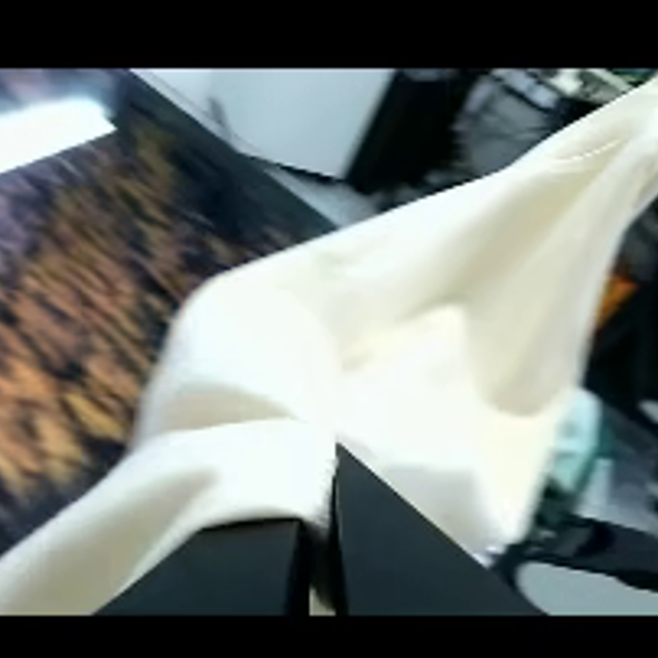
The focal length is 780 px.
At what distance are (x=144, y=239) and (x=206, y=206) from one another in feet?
0.460

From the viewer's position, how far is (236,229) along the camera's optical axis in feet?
3.548

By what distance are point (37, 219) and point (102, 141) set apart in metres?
0.217

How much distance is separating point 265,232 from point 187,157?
171 millimetres

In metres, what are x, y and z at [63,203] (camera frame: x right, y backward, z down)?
(-0.322, -0.951, -0.152)

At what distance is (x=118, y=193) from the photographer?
1.017 m

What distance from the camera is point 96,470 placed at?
72.2 cm

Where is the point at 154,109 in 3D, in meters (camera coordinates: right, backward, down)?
(-0.267, -1.206, -0.337)

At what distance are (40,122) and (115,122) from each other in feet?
0.384

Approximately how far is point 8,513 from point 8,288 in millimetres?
262

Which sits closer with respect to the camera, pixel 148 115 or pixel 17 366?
pixel 17 366

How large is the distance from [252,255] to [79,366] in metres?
0.334

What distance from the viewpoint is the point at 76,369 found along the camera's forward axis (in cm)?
78.7

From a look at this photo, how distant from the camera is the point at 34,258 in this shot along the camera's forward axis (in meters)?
0.862

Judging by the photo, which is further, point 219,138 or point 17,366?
point 219,138

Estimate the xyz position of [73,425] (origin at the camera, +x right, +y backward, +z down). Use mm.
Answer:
(-244, -742, 92)

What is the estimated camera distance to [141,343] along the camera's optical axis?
2.787 feet

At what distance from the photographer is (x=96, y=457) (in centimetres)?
73.1

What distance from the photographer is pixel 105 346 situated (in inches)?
32.41

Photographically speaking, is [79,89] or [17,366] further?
[79,89]

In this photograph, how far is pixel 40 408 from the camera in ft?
2.423
